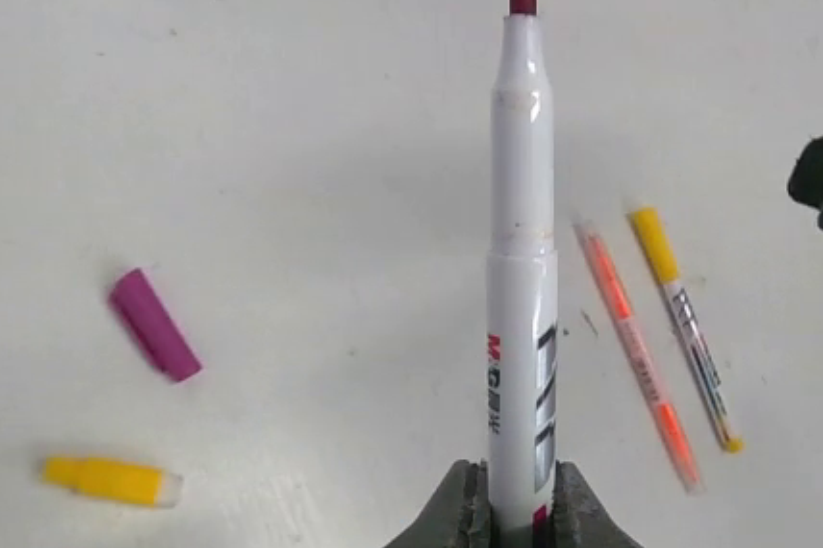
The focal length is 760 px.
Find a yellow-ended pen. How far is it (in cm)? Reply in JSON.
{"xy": [648, 227], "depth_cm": 40.4}
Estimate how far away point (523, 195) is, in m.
0.097
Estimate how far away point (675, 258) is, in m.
0.423
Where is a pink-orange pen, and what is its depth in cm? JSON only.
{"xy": [610, 285], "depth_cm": 38.6}
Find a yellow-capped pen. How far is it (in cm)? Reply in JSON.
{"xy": [102, 477], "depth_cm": 24.8}
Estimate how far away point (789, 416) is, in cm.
44.9
